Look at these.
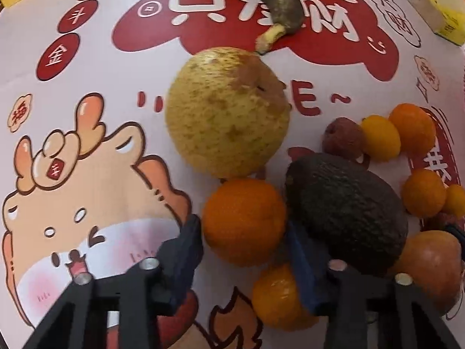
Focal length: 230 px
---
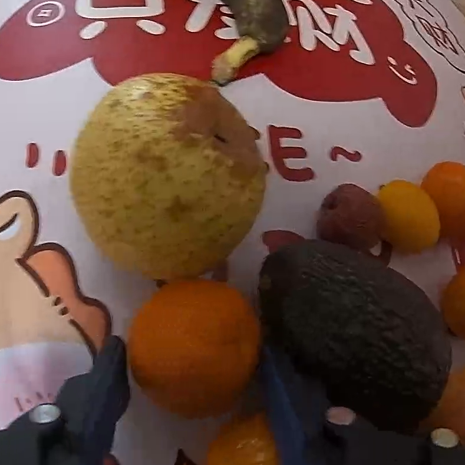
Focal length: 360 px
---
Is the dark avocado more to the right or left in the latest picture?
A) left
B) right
B) right
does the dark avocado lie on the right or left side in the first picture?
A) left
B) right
B) right
